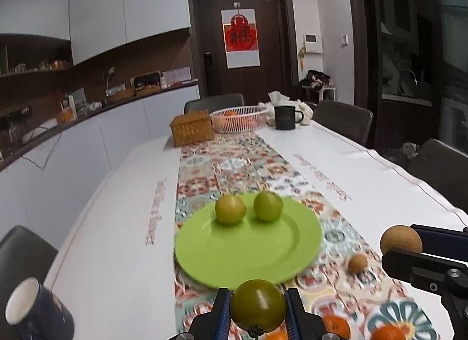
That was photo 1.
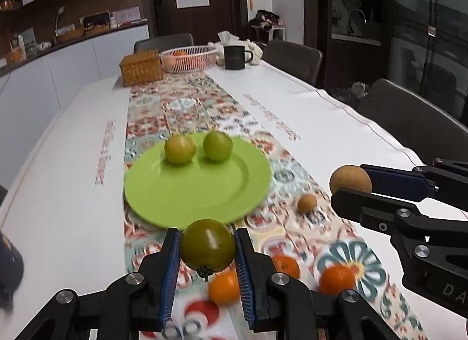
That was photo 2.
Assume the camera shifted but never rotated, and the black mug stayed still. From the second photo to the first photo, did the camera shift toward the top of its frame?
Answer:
yes
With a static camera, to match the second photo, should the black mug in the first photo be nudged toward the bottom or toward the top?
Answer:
toward the top
